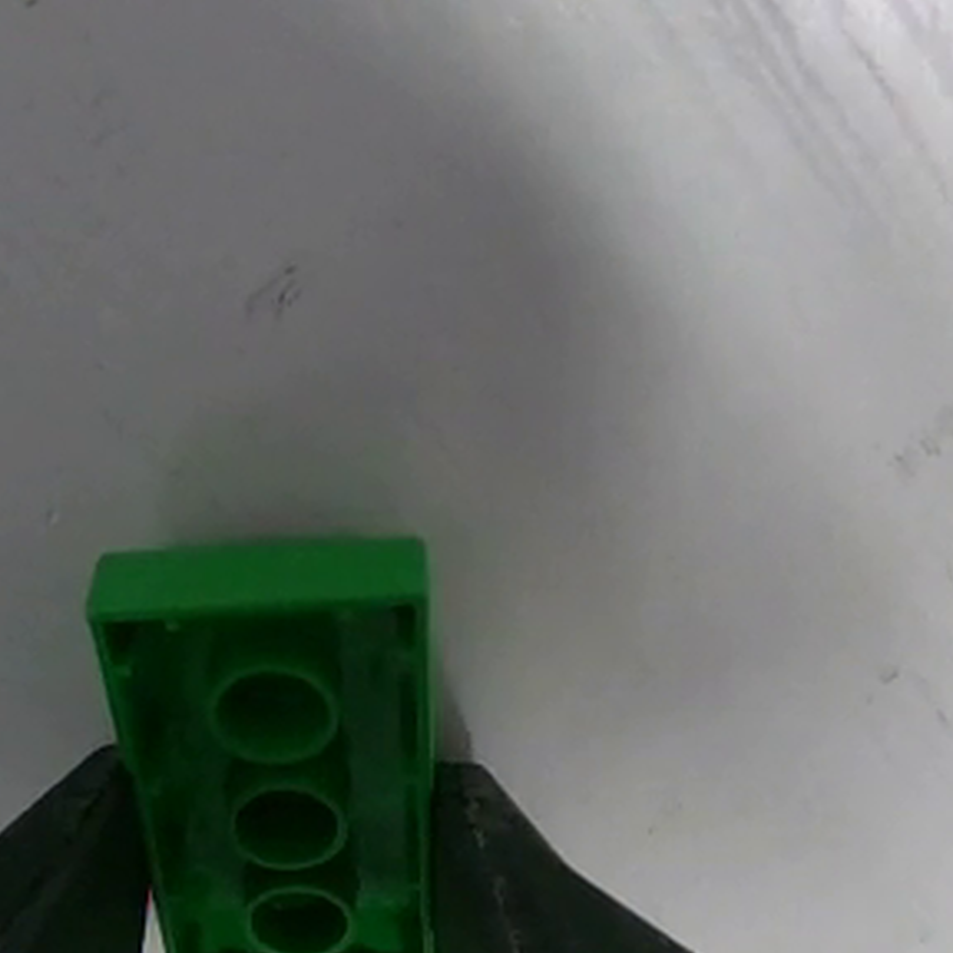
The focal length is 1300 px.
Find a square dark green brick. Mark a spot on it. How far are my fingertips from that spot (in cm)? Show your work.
Where the fingertips would meet: at (292, 784), depth ≈ 14.9 cm
Square dark green brick: at (266, 666), depth ≈ 12.6 cm
Forward = object depth - fingertip depth = 12.6 - 14.9 = -2.3 cm
Right of the fingertips ≈ -0.2 cm
Down from the fingertips ≈ -1.4 cm
Straight-line distance = √(forward² + right² + down²) = √((-2.3)² + (-0.2)² + (-1.4)²) = 2.7 cm
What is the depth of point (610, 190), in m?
0.109
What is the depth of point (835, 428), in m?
0.124
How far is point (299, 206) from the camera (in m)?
0.109
